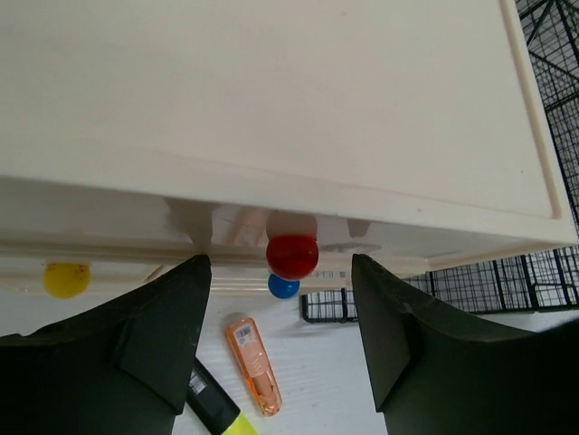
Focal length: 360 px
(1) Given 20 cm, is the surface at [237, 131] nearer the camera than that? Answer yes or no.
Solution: Yes
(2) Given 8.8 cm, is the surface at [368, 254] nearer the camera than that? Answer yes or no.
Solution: No
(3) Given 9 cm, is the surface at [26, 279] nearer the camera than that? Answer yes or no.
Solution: No
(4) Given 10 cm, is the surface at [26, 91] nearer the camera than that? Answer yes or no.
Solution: Yes
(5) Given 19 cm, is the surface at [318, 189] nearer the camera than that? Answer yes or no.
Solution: Yes
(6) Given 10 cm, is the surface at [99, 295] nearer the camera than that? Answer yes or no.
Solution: No
